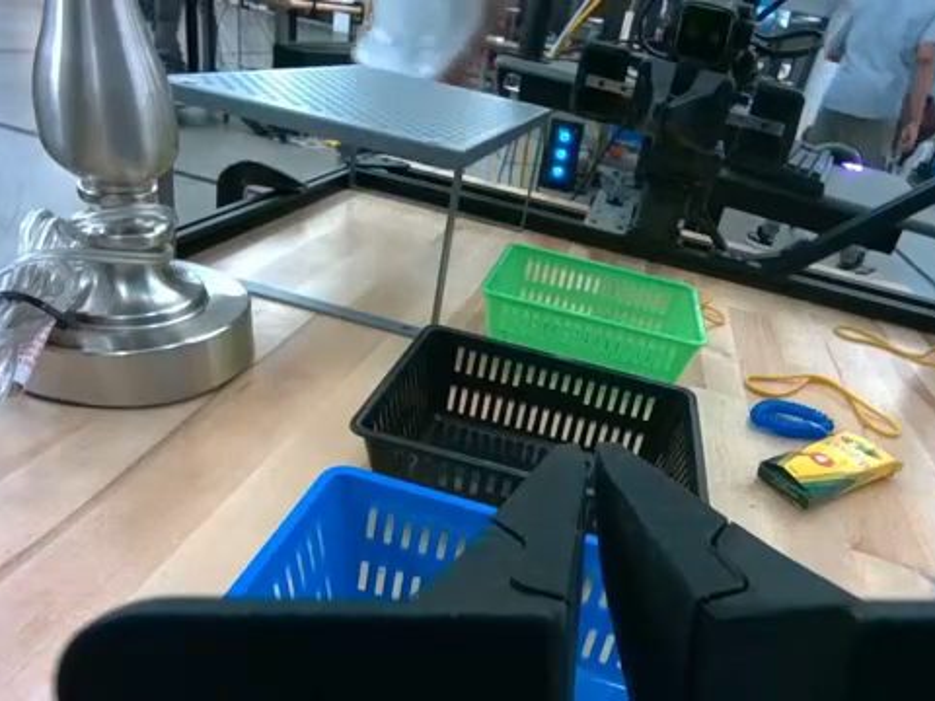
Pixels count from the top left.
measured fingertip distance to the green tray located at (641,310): 41cm
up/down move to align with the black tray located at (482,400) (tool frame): Down by 9cm
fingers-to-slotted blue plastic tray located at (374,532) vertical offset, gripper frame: Down by 9cm
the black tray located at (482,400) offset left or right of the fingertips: Left by 4cm
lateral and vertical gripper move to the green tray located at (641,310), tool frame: Right by 8cm / down by 8cm
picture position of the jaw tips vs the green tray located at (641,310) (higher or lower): Lower
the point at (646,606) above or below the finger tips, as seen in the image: Below
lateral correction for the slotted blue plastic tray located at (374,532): Left
